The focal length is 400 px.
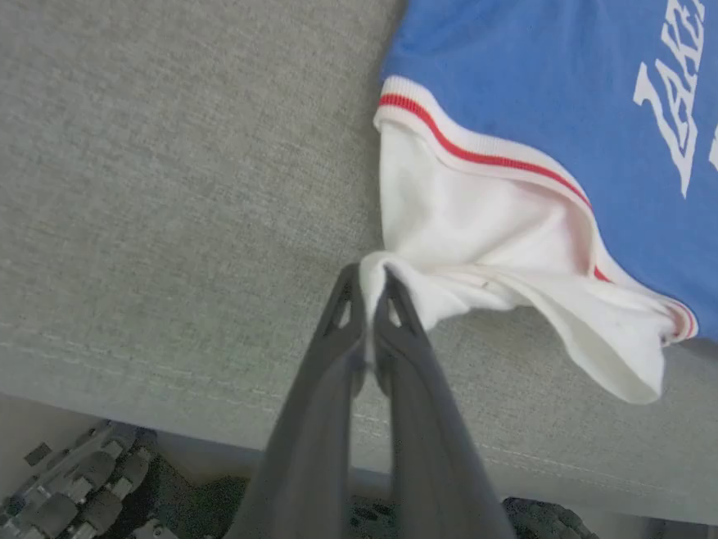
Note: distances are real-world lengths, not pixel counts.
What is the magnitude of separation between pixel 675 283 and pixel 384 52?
0.579ft

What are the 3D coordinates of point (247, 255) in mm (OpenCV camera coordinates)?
(-38, -5, 134)

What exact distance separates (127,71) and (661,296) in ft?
0.78

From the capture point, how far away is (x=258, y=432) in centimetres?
13.7

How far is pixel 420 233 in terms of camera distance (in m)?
0.13

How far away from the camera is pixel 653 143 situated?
0.633 ft

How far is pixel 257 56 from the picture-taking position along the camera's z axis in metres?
0.13

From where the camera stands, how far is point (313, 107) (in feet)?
0.45

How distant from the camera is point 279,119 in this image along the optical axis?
0.436 ft

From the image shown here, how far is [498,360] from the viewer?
0.18 m

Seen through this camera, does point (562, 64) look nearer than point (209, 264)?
No

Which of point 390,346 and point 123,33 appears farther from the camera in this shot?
point 123,33

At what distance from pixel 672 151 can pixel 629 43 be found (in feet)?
0.20

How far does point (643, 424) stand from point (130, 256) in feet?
0.88

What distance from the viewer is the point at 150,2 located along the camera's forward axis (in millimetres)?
114

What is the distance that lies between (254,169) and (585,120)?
0.469 feet

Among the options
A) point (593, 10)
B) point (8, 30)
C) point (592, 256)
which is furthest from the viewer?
point (593, 10)

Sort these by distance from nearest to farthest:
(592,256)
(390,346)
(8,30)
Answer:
(390,346), (8,30), (592,256)

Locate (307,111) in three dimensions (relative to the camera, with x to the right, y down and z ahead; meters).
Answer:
(-0.018, -0.055, 0.136)

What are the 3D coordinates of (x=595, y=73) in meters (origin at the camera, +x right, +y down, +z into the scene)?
(0.108, -0.089, 0.174)

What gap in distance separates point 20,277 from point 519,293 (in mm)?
149

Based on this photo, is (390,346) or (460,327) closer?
(390,346)

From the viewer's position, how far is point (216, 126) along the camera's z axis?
12.6 centimetres
